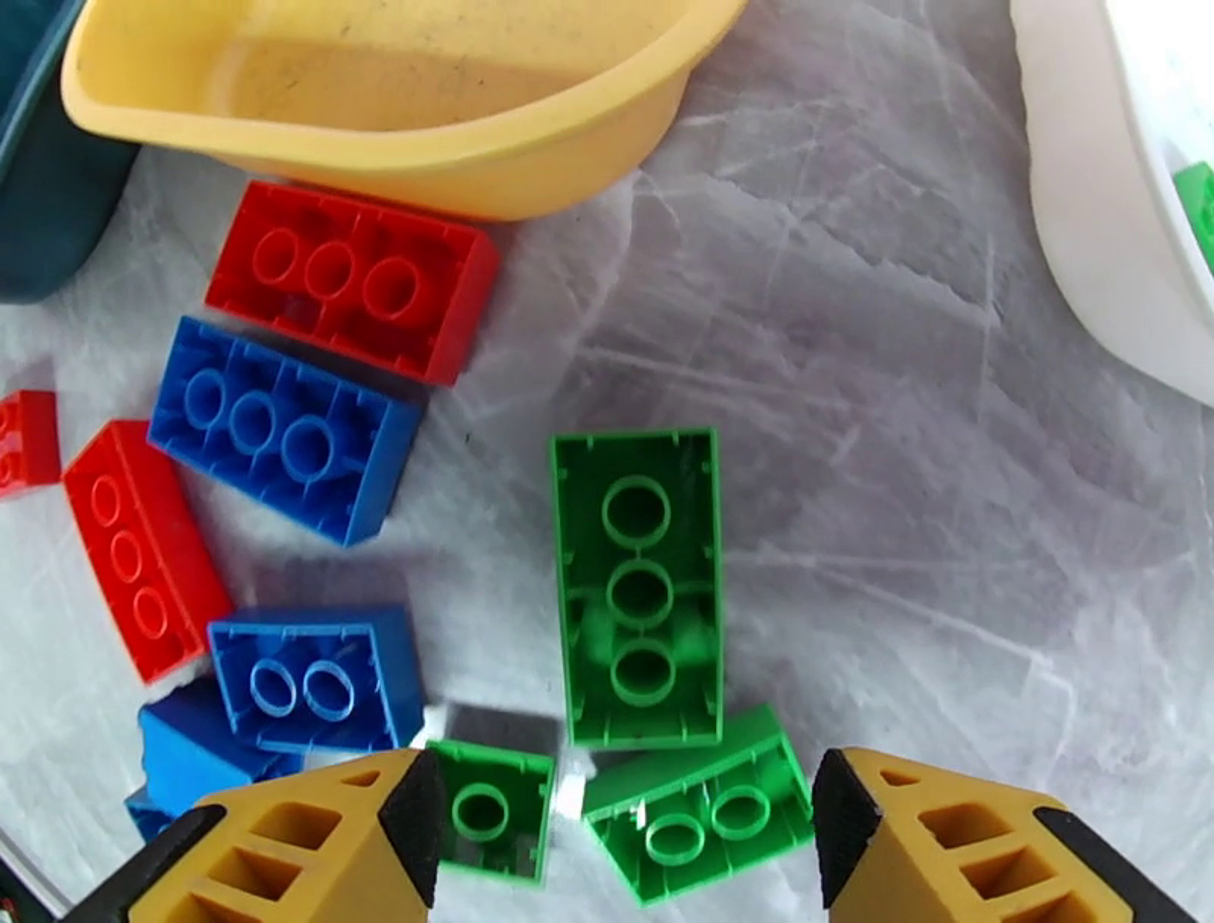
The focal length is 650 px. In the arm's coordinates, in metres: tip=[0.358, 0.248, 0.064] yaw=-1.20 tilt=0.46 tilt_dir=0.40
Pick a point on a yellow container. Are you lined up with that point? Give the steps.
Yellow container: at (469, 107)
Spot straight below the gripper: (638, 706)
Offset right in the picture ~ -0.040 m
Offset up in the picture ~ 0.137 m
Picture right, in the arm's axes = (cos(yaw), sin(yaw)) = (cos(-1.20), sin(-1.20)) = (0.362, -0.932)
Picture up, in the arm's axes = (-sin(yaw), cos(yaw)) = (0.932, 0.362)
Move = offset right * picture right + offset up * picture up = -0.040 * (0.362, -0.932) + 0.137 * (0.932, 0.362) = (0.113, 0.087) m
Target = tip + move = (0.358, 0.248) + (0.113, 0.087) = (0.471, 0.335) m
Distance to move = sqrt(0.113**2 + 0.087**2) = 0.143 m
Lined up (within 0.02 m)? 0.143 >= 0.02, so no
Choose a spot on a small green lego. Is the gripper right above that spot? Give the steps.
Small green lego: at (500, 790)
Spot straight below the gripper: (638, 706)
Offset right in the picture ~ -0.033 m
Offset up in the picture ~ -0.026 m
Picture right, in the arm's axes = (cos(yaw), sin(yaw)) = (cos(-1.20), sin(-1.20)) = (0.362, -0.932)
Picture up, in the arm's axes = (-sin(yaw), cos(yaw)) = (0.932, 0.362)
Move = offset right * picture right + offset up * picture up = -0.033 * (0.362, -0.932) + (-0.026) * (0.932, 0.362) = (-0.036, 0.021) m
Target = tip + move = (0.358, 0.248) + (-0.036, 0.021) = (0.322, 0.269) m
Distance to move = sqrt((-0.036)**2 + 0.021**2) = 0.042 m
Lined up (within 0.02 m)? 0.042 >= 0.02, so no
